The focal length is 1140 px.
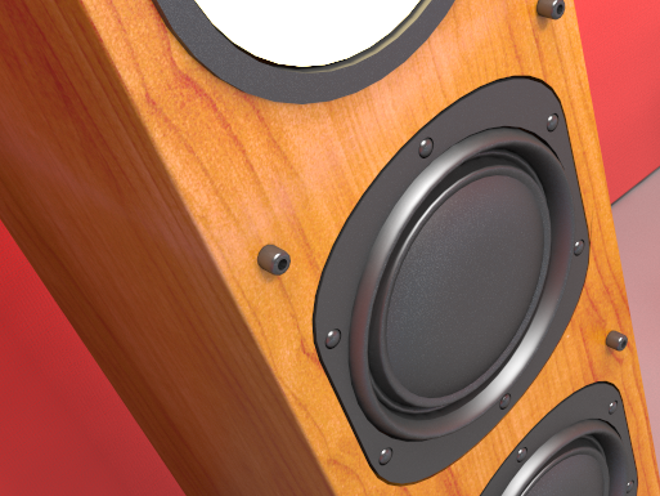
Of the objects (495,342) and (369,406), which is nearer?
(369,406)

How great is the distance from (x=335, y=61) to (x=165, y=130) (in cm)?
7

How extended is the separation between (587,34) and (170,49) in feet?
3.34

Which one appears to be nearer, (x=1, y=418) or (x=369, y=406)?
(x=369, y=406)

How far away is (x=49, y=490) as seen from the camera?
3.78ft

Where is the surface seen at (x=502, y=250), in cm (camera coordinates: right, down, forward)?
(8, 0, 50)

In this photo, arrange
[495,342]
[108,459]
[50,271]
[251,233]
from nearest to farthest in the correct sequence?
[251,233] < [495,342] < [50,271] < [108,459]

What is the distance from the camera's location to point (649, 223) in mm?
1422

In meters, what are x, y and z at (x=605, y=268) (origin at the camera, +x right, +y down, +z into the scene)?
(0.14, 0.01, 0.58)

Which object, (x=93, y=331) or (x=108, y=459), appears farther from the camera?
(x=108, y=459)

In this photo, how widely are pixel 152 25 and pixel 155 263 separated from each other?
128 mm

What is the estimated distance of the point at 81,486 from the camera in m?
1.17

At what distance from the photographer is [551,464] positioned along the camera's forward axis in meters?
0.61

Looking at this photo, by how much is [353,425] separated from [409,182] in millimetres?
107

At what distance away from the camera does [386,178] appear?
1.44 ft

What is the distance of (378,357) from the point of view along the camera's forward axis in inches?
18.7

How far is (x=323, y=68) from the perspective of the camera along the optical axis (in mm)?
397

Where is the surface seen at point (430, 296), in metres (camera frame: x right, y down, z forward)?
(0.04, 0.02, 0.47)

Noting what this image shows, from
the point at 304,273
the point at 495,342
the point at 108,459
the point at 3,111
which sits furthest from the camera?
the point at 108,459

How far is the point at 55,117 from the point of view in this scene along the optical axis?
41cm

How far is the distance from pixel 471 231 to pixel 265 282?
106mm

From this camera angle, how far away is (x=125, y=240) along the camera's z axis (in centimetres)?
45

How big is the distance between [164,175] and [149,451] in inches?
34.5
